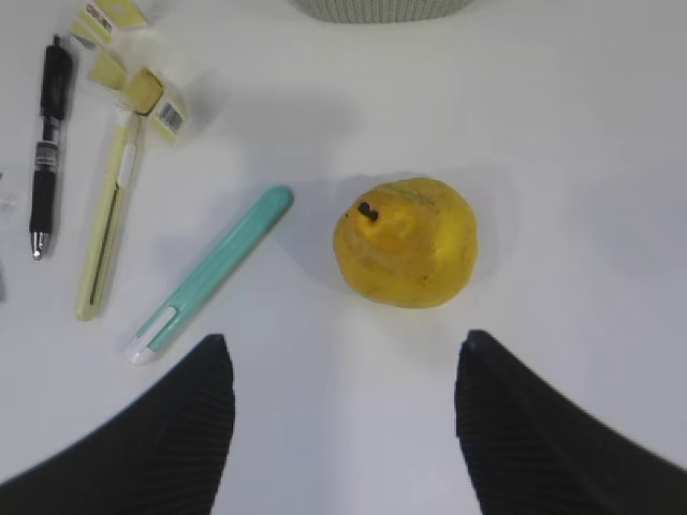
(1) Measure the surface at 28,216 to the pear located at 408,243, straight line. Answer in inches.
Solution: 9.5
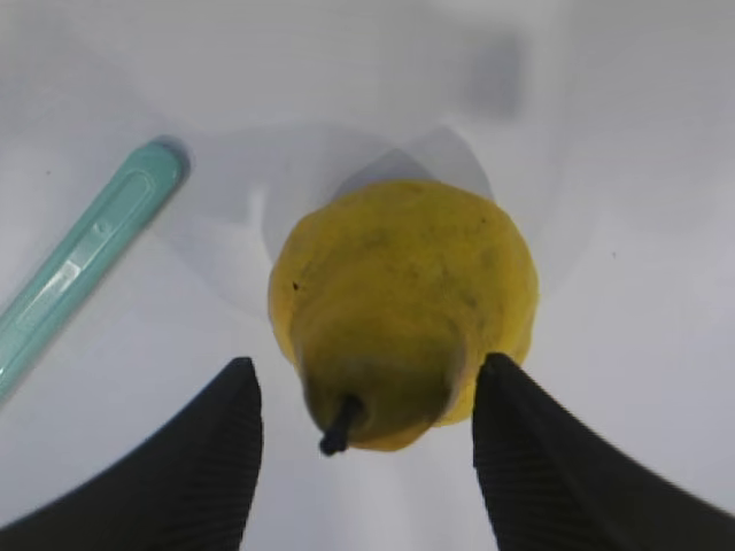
(2) Measure the pear located at 402,299 to the surface at 69,78, straight line. Answer in inches.
Solution: 4.8
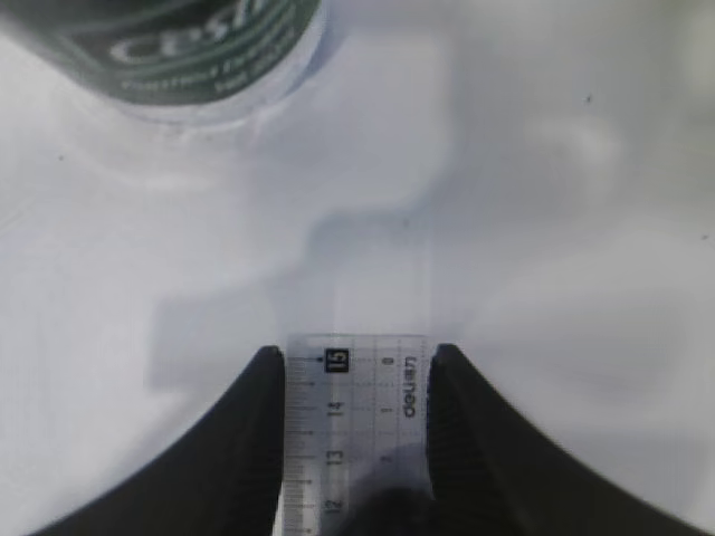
(3) Measure the surface at 9,89 to the surface at 417,30, straight line. Answer in inches.
Solution: 3.8
